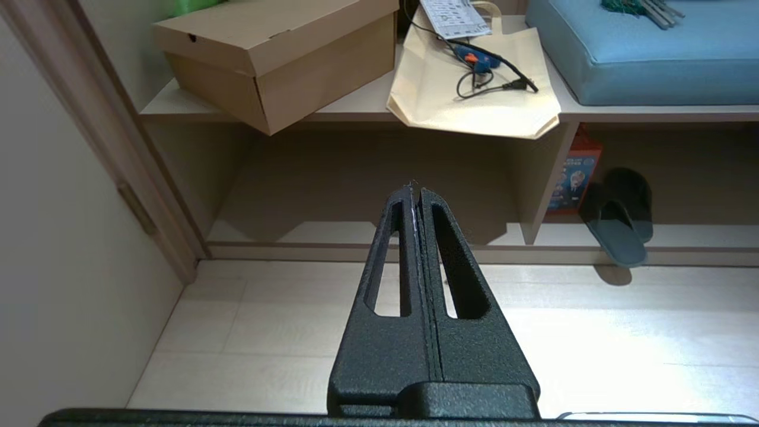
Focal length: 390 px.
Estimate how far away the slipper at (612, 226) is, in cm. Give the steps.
Real span ≈ 9.4 cm
Opposite edges: (596, 238), (628, 215)
Span in pixels = sqrt((628 - 596)^2 + (238 - 215)^2) = 39 px
Distance from the camera = focal length * real span / span in pixels = 390 * 9.4 / 39 = 94.0 cm
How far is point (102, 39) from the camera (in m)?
0.641
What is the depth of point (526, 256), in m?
0.958
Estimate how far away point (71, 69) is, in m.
0.623
